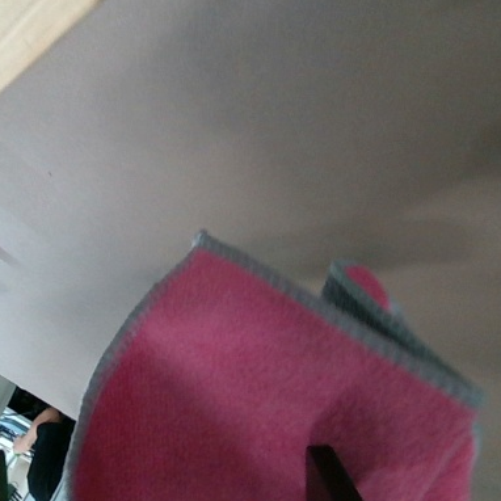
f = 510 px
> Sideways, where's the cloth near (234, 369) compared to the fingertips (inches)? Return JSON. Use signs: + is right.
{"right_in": 1.0}
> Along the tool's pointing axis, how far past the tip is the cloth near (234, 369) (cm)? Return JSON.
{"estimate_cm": 0.9}
